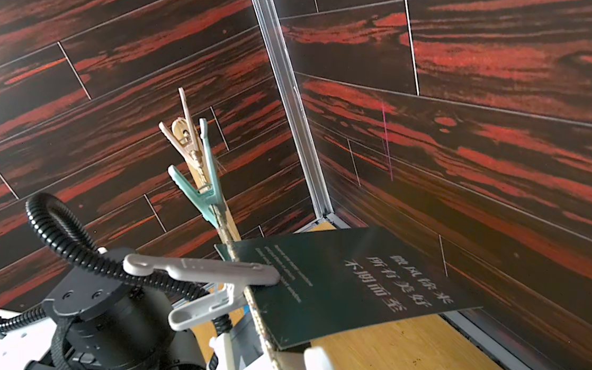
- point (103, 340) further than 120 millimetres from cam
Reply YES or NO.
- YES
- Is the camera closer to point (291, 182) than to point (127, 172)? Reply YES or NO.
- NO
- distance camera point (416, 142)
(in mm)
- 546 millimetres
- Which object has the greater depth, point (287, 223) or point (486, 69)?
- point (287, 223)
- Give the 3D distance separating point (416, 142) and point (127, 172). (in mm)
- 642 millimetres
